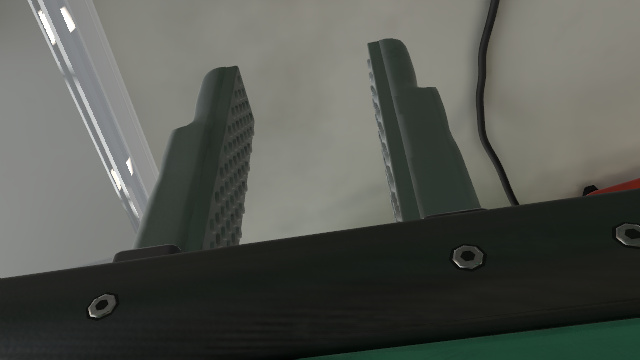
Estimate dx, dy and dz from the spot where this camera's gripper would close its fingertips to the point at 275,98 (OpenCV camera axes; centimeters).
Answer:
(-2.3, -2.1, 17.3)

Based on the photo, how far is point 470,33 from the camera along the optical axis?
34.3 cm

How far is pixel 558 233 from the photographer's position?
7.3 cm

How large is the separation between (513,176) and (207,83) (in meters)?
0.334

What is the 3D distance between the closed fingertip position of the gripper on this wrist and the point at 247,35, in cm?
15.8

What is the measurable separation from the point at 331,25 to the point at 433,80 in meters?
0.082

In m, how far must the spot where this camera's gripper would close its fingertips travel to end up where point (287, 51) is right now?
0.163

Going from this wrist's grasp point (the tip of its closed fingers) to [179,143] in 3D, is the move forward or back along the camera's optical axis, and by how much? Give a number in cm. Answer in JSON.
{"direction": "back", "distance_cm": 3.3}

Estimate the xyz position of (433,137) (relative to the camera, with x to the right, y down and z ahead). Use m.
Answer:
(0.024, -0.009, 0.115)

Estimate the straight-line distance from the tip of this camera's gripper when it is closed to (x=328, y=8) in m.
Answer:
0.162

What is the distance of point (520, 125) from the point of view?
0.400m

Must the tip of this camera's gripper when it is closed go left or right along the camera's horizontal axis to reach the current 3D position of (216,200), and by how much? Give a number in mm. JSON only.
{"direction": "left", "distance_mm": 18}

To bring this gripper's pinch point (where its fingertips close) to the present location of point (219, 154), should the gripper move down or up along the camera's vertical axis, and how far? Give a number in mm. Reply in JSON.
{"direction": "down", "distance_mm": 23}

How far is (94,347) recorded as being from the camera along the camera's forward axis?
0.235 feet

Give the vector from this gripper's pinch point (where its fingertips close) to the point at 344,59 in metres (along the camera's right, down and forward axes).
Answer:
(0.018, -0.044, 0.169)

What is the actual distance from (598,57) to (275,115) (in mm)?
227

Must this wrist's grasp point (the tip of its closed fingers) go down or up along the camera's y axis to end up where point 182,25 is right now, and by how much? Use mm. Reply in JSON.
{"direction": "up", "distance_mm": 54}

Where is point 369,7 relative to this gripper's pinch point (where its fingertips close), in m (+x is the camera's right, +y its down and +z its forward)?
(0.032, -0.070, 0.153)

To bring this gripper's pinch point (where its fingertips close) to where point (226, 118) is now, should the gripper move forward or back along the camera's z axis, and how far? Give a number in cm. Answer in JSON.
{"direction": "back", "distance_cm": 2.6}

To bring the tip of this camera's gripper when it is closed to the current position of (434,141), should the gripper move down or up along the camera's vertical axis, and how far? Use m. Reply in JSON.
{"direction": "down", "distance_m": 0.020}
